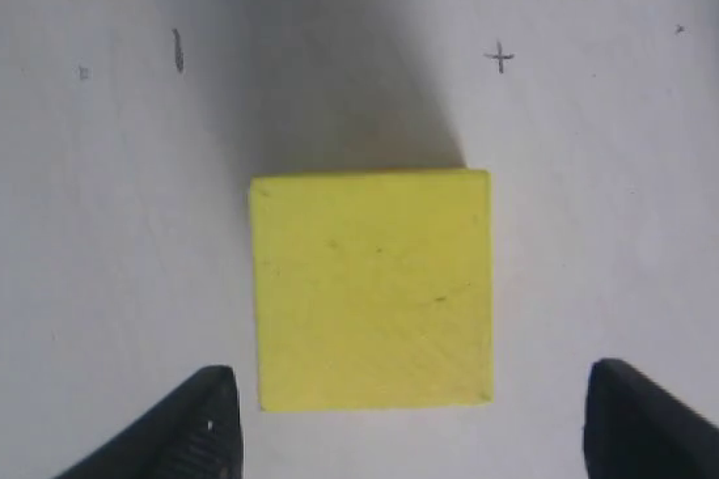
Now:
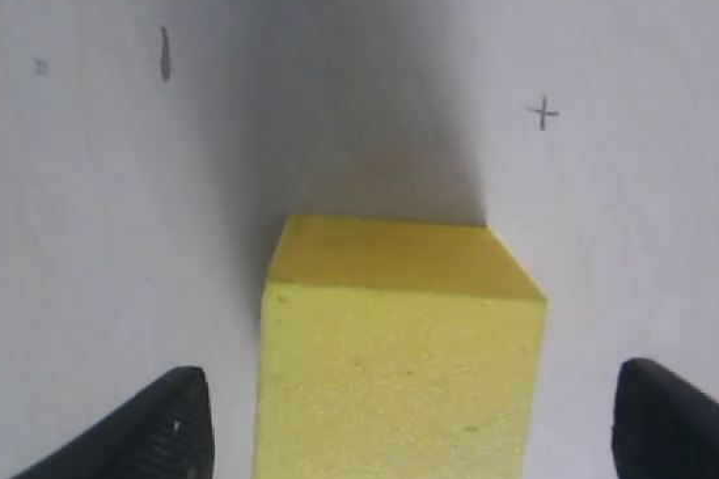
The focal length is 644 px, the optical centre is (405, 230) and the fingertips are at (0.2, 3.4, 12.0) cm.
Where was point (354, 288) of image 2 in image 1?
[323, 176]
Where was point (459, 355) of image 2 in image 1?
[420, 229]
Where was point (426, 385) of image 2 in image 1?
[395, 260]
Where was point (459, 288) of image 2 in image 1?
[414, 173]
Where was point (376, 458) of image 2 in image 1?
[360, 333]
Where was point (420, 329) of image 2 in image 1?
[383, 208]
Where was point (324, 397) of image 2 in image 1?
[309, 278]
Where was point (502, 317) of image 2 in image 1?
[452, 190]
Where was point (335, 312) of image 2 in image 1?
[310, 199]
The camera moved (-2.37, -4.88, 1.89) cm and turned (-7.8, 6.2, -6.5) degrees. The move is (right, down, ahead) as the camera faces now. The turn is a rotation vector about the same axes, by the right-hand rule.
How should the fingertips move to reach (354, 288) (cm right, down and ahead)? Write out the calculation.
Same point in image 1: (323, 176)
Lens distortion: small
Without the rotation = (323, 176) rotated by (7.8, -6.2, 6.5) degrees = (260, 71)
Shift in y = 71 − 288 = -217 px
Pixels from centre = 71 − 230 = -159 px
Depth = (focal length × move down − pixels from centre × move ahead) ÷ shift = (644 × (-4.88) − (-159) × 1.89) ÷ (-217) = (-3142.72 − (-300.51)) ÷ (-217) = -2842.21 ÷ (-217) = 13.1 cm
Right of the camera = (x − centre x) × depth ÷ focal length = (354 − 405) × 13.1 ÷ 644 = -1.0 cm
Down from the camera = (y − centre y) × depth ÷ focal length = (288 − 230) × 13.1 ÷ 644 = 1.2 cm
From the fingertips = (right, down, depth) − fingertips = (-1.0, 1.2, 13.1) − (0.2, 3.4, 12.0) = (-1.2, -2.2, 1.1) cm
Between the fingers? no
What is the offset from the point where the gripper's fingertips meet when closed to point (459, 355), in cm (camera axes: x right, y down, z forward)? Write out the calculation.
Same point in image 1: (420, 229)
Lens distortion: small
Without the rotation = (420, 229) rotated by (7.8, -6.2, 6.5) degrees = (355, 138)
Shift in y = 138 − 355 = -217 px
Pixels from centre = 138 − 230 = -92 px
Depth = (focal length × move down − pixels from centre × move ahead) ÷ shift = (644 × (-4.88) − (-92) × 1.89) ÷ (-217) = (-3142.72 − (-173.88)) ÷ (-217) = -2968.84 ÷ (-217) = 13.7 cm
Right of the camera = (x − centre x) × depth ÷ focal length = (459 − 405) × 13.7 ÷ 644 = 1.1 cm
Down from the camera = (y − centre y) × depth ÷ focal length = (355 − 230) × 13.7 ÷ 644 = 2.7 cm
From the fingertips = (right, down, depth) − fingertips = (1.1, 2.7, 13.7) − (0.2, 3.4, 12.0) = (0.9, -0.7, 1.7) cm
Between the fingers? no
